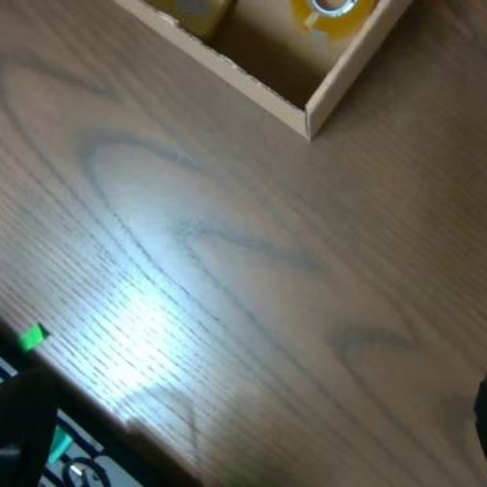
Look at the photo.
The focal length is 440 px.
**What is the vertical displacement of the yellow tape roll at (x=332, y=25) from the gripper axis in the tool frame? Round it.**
Up by 8 cm.

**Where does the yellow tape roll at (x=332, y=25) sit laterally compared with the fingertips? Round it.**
Right by 4 cm.

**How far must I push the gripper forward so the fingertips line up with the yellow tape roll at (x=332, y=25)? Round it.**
24 cm.

